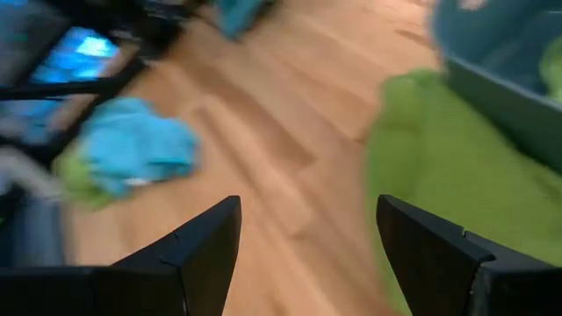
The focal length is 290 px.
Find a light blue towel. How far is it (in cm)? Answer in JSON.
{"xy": [139, 146], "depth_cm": 44.8}
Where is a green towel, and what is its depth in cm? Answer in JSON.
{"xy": [445, 163], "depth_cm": 21.4}
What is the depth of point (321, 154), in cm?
33.5
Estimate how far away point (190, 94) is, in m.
0.498
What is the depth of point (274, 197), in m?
0.341
